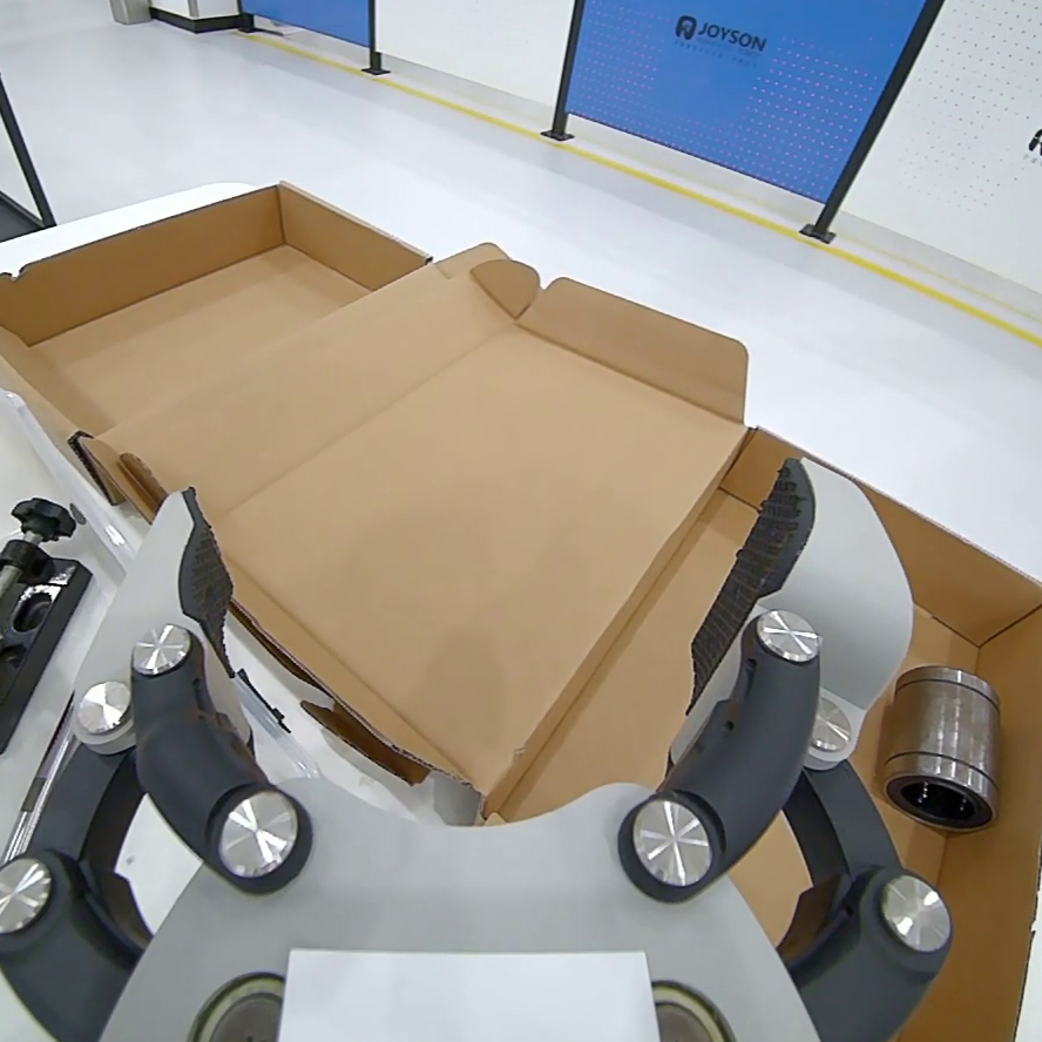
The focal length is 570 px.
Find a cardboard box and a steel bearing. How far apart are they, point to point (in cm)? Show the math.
Cardboard box: pixel (591, 343), depth ≈ 44.3 cm
Steel bearing: pixel (946, 745), depth ≈ 27.2 cm
Gap in the image plane ≈ 28.2 cm
Depth gap = 44.3 - 27.2 = 17.1 cm
Distance = √(gap in the image plane² + depth gap²) = √(28.2² + 17.1²) = 33.0 cm
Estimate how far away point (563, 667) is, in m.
0.268
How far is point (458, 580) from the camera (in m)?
0.300
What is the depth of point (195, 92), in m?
2.912
